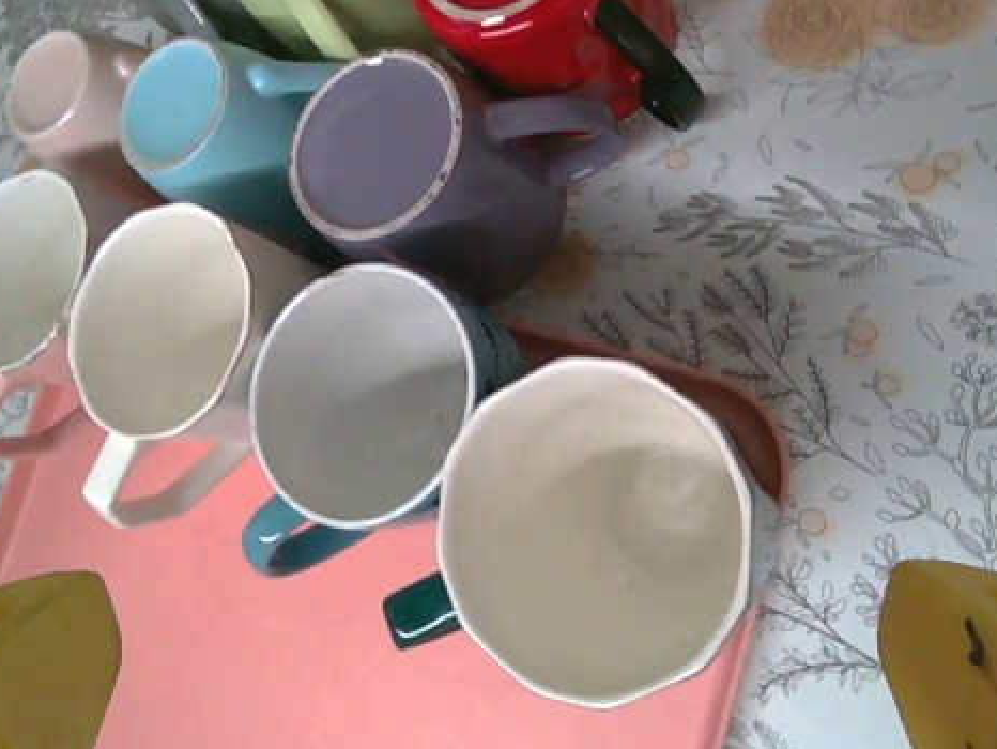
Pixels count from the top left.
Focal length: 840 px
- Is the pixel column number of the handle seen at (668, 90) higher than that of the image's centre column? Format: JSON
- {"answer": "yes"}
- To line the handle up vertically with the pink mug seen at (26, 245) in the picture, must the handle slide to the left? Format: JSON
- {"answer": "yes"}
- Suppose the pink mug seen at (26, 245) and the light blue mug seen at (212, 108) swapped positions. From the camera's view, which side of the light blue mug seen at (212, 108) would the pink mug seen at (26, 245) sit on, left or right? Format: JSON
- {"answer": "right"}
